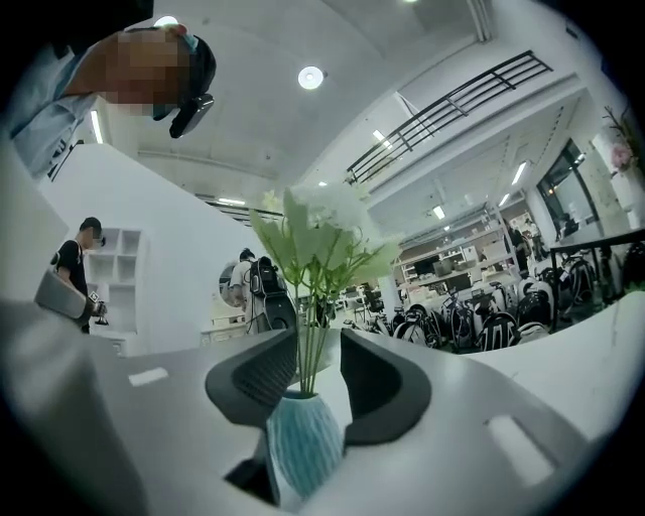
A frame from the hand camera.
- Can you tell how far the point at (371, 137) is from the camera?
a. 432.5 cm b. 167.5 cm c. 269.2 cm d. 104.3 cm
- a
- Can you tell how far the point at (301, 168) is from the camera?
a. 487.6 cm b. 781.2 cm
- a
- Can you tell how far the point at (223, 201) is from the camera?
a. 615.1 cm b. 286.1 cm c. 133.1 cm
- a
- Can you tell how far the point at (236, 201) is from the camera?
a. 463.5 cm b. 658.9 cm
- b
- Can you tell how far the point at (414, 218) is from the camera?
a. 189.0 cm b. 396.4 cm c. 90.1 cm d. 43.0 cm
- b
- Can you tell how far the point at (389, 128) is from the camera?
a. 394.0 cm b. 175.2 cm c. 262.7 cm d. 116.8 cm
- a
